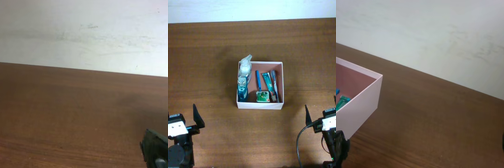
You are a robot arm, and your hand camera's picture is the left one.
- From the viewpoint of this shot, is pixel (51, 130) under 200 mm away? Write 1 for yes and 0 for no.
- 0
- From the viewpoint of this shot, is pixel (107, 42) under 1000 mm away? Write 1 for yes and 0 for no.
- 1
- From the viewpoint of this shot, is pixel (98, 123) under 200 mm away? Write 1 for yes and 0 for no.
- 0
- From the viewpoint of this shot, is pixel (41, 156) under 210 mm away? Write 1 for yes and 0 for no.
- 0
- From the viewpoint of this shot, is pixel (104, 77) under 1400 mm away? Write 1 for yes and 0 for no.
- 1
